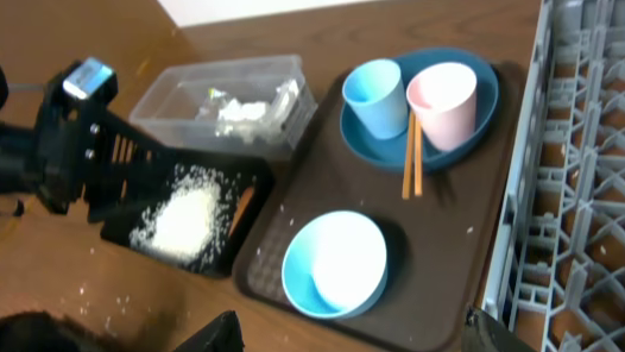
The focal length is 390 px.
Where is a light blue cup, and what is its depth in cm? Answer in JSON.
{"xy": [383, 71], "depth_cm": 49.8}
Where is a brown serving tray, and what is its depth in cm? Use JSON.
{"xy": [437, 226], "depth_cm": 43.6}
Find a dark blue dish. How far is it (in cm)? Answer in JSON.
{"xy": [383, 152], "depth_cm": 52.1}
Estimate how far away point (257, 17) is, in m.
0.907
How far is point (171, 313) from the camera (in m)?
0.526
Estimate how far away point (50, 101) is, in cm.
31.1
